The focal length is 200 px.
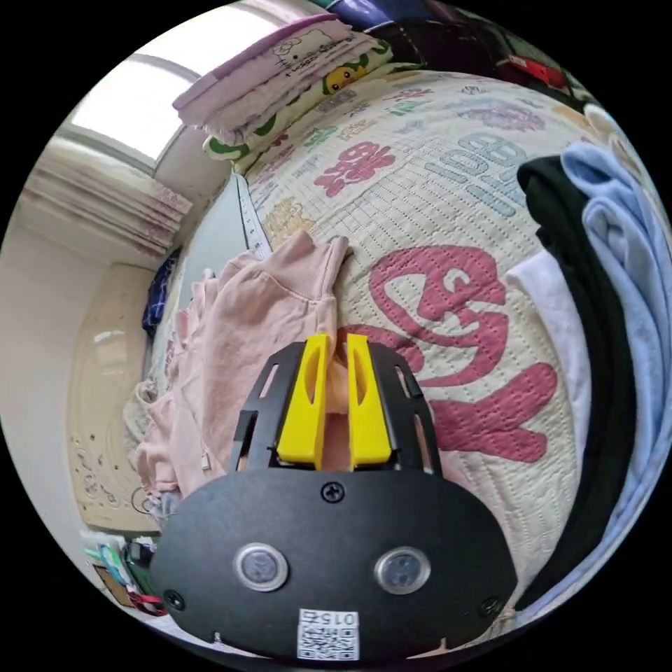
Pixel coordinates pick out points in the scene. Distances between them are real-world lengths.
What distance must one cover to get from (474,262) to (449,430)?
0.669 ft

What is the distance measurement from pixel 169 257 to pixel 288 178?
228.8 centimetres

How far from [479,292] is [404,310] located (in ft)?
0.32

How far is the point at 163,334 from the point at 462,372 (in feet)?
5.82

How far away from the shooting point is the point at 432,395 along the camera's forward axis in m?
0.21

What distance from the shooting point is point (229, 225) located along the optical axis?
712 mm

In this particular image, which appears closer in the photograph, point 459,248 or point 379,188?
point 459,248

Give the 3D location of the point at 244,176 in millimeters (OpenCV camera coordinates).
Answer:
(-600, -1089, 952)

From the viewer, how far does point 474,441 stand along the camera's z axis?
0.561 feet

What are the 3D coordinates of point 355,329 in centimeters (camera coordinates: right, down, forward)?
(2.8, -1.9, 28.2)

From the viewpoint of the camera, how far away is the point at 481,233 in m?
0.20

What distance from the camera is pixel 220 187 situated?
5.243 ft

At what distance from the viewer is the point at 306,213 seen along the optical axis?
1.364ft

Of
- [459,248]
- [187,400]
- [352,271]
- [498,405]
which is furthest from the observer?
[187,400]

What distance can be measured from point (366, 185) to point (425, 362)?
36.4 centimetres

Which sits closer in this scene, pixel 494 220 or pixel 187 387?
pixel 494 220

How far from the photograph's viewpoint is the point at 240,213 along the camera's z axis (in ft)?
2.23

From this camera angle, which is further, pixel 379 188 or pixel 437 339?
pixel 379 188

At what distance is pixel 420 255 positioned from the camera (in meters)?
0.24

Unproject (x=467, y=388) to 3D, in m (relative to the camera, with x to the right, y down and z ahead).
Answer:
(0.145, 0.050, 0.185)

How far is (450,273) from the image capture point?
0.22 meters

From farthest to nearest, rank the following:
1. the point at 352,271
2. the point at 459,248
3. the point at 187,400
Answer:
the point at 187,400 → the point at 352,271 → the point at 459,248

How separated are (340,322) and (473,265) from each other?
0.20 m
